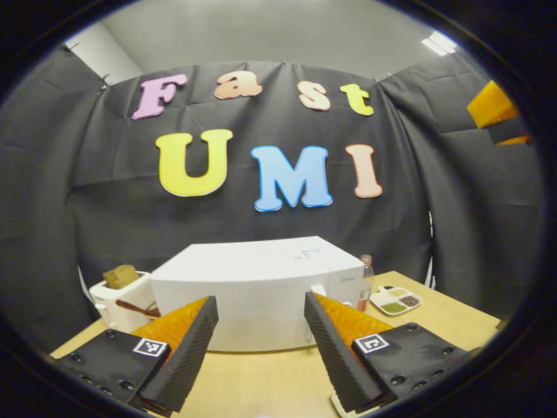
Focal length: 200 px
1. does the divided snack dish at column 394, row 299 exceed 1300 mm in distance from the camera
No.
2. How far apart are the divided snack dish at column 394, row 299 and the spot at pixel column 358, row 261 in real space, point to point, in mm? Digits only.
378
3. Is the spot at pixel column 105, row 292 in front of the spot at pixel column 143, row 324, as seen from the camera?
Yes.
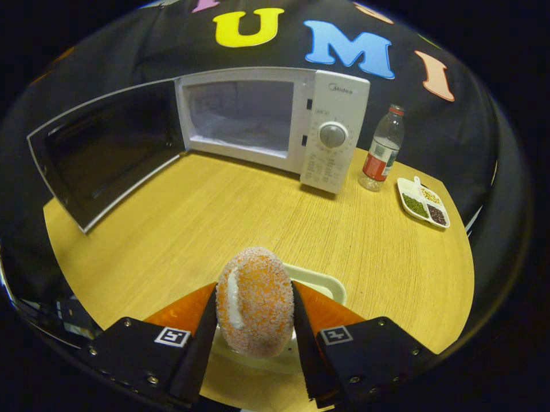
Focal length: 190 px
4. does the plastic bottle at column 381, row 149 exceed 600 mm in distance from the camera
No.
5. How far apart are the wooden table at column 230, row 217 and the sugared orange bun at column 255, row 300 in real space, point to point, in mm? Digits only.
196
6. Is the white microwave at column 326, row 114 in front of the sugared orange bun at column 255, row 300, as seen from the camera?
No.
